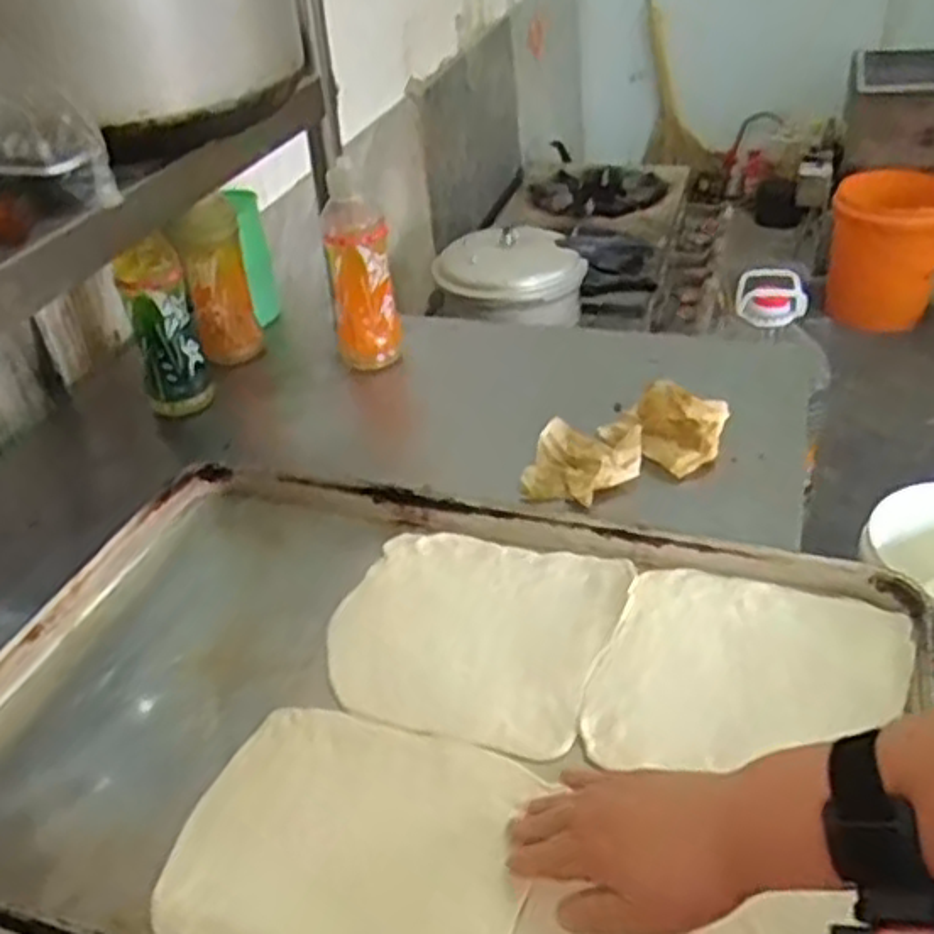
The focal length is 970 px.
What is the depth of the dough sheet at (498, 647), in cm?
69.1
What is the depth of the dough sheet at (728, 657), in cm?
63.7
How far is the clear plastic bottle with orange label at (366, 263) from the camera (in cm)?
106.2
